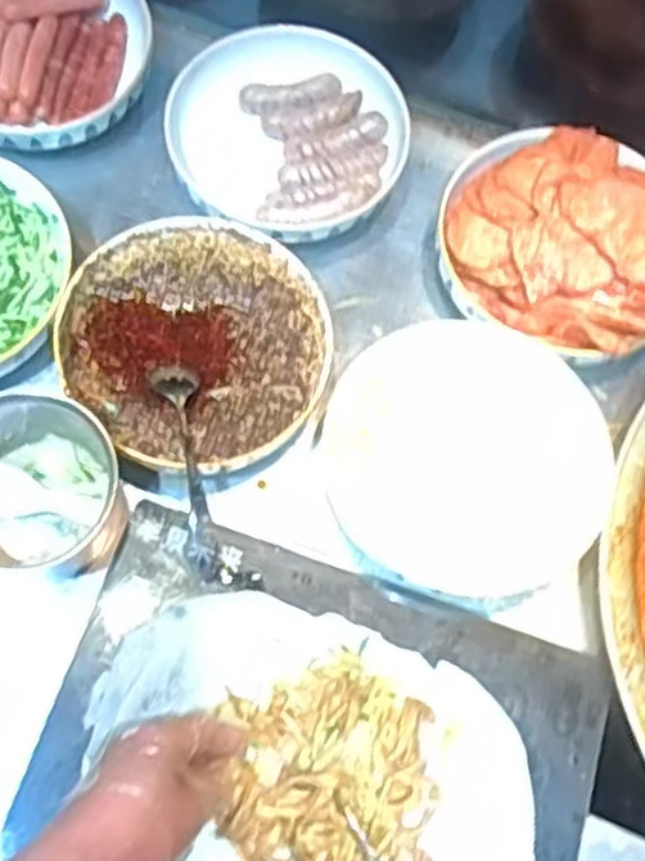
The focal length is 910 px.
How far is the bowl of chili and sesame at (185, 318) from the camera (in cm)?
78.3
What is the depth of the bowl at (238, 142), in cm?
86.0
